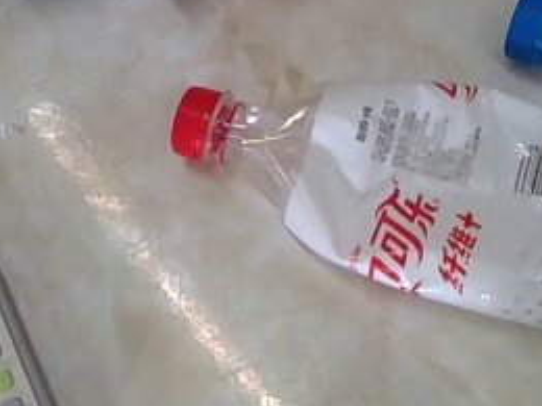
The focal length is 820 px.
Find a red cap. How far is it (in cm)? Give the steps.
Pixel: (194, 119)
Edge pixels: (184, 157), (205, 88)
Apparent span = √((205 - 184)² + (157 - 88)²) = 72 px
Actual span ≈ 2.8 cm
Distance from the camera = focal length · actual span / apparent span = 820 · 2.8 / 72 = 31.9 cm
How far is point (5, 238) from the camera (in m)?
0.341
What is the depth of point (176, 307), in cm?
31.8
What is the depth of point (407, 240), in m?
0.285
